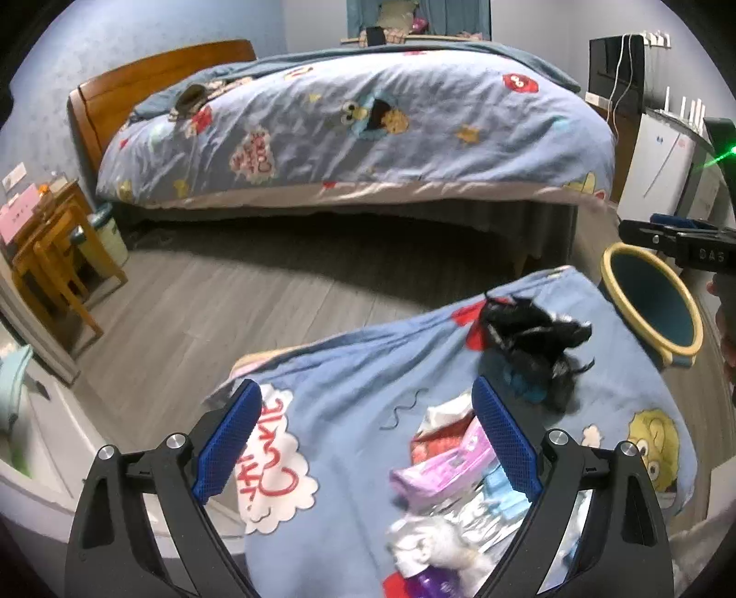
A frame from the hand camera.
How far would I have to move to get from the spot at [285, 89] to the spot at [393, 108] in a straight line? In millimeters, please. 293 mm
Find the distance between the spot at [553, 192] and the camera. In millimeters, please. 372 mm
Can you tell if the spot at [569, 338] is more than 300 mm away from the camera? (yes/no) no
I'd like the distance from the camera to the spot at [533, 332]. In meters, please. 0.217 m
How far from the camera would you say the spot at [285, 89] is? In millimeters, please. 534 mm
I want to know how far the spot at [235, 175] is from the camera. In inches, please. 26.3 in
